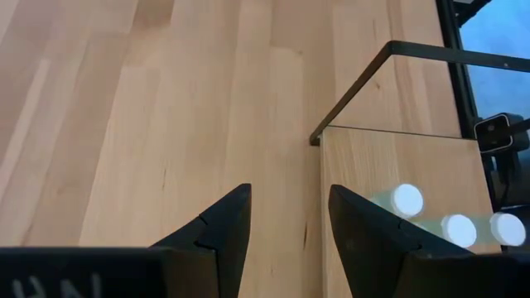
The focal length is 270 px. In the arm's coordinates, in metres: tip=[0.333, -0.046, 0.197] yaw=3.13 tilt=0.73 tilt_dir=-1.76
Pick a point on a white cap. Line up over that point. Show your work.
White cap: at (508, 231)
Spot straight below the gripper: (249, 234)
Gap right in the picture: about 0.215 m
Gap up in the picture: about -0.005 m
Picture right, in the arm's axes = (cos(yaw), sin(yaw)) = (cos(3.13), sin(3.13)) = (-1.000, 0.012)
Picture up, in the arm's axes = (-sin(yaw), cos(yaw)) = (-0.012, -1.000)
Move = gap right * picture right + gap up * picture up = 0.215 * (-1.000, 0.012) + (-0.005) * (-0.012, -1.000) = (-0.215, 0.008) m
New position = tip + move = (0.333, -0.046) + (-0.215, 0.008) = (0.118, -0.038) m
Distance to move = sqrt((-0.215)^2 + 0.008^2) = 0.215 m
Lined up already (within 0.02 m)? 0.215 >= 0.02, so no
